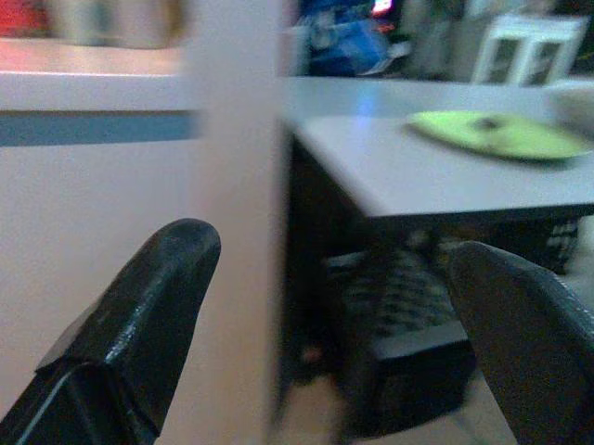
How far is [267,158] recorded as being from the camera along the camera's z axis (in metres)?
0.470

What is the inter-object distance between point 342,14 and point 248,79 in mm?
831

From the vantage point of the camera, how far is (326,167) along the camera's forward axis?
47.6cm

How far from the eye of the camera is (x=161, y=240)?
3.28 inches

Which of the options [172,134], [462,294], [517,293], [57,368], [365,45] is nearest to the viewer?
[57,368]

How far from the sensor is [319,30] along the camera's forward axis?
3.457 feet

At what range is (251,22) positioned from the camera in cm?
38.5

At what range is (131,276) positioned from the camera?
0.071 metres

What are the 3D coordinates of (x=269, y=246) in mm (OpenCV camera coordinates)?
(-46, 32, 547)

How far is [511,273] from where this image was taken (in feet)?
0.258

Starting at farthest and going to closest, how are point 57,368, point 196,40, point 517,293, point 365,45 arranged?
1. point 365,45
2. point 196,40
3. point 517,293
4. point 57,368

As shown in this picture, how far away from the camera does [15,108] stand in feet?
1.243

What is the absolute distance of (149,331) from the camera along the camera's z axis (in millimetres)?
65

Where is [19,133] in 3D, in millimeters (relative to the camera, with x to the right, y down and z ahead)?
(-299, -96, 400)

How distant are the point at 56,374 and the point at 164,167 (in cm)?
43.2

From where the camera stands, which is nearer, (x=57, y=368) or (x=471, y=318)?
(x=57, y=368)

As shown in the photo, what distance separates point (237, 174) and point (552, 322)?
1.425ft

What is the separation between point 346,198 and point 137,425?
1.189 ft

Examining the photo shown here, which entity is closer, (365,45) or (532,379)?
(532,379)

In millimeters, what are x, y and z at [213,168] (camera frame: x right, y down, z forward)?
(-108, -68, 467)

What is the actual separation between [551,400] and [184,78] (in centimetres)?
41.8

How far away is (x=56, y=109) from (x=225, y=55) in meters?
0.182

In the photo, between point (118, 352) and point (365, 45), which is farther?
point (365, 45)
